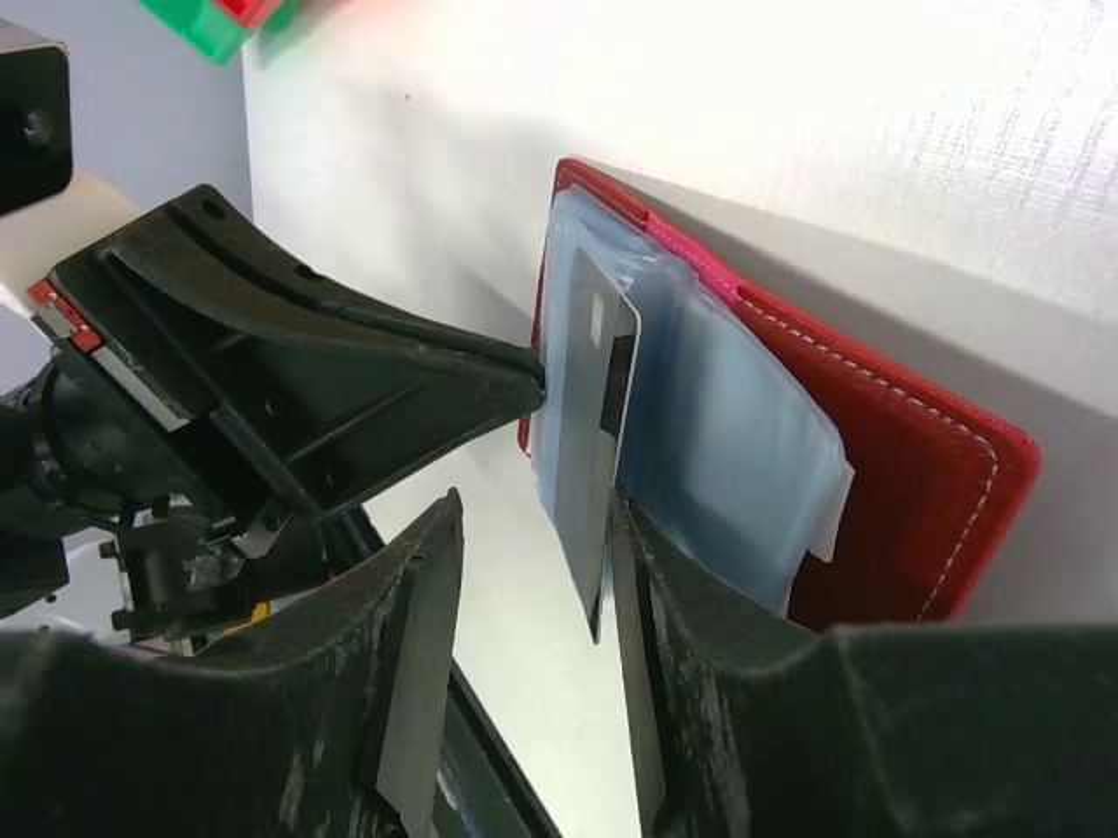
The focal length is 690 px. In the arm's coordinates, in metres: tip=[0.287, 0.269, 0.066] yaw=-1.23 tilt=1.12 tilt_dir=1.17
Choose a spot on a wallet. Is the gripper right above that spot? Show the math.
Wallet: pixel (945, 470)
Where the gripper would land: (644, 488)
Offset right in the image ≈ 0.067 m
Offset up in the image ≈ 0.019 m
Image right, in the arm's axes = (cos(yaw), sin(yaw)) = (cos(-1.23), sin(-1.23)) = (0.334, -0.942)
Image up, in the arm's axes = (-sin(yaw), cos(yaw)) = (0.942, 0.334)
Move = offset right × image right + offset up × image up = 0.067 × (0.334, -0.942) + 0.019 × (0.942, 0.334) = (0.040, -0.057) m
New position = tip + move = (0.287, 0.269) + (0.040, -0.057) = (0.327, 0.212) m
Length of the move = √(0.040² + (-0.057)²) = 0.070 m
Lined up (within 0.02 m)? 0.070 ≥ 0.02, so no
